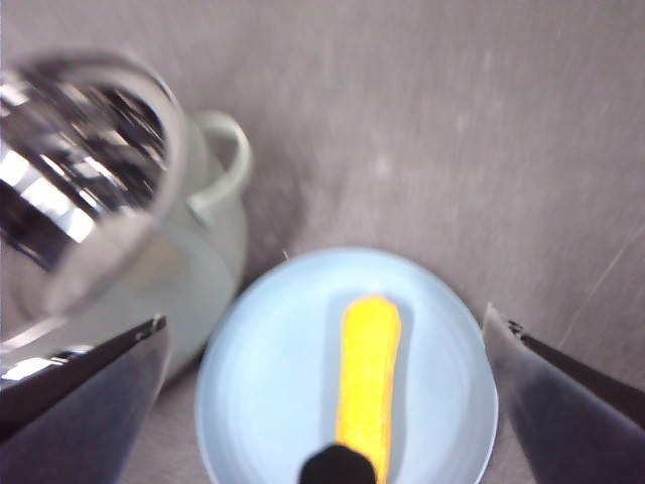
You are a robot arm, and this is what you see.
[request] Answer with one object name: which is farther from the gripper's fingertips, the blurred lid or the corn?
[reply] blurred lid
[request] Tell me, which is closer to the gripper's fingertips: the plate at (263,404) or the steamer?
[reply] steamer
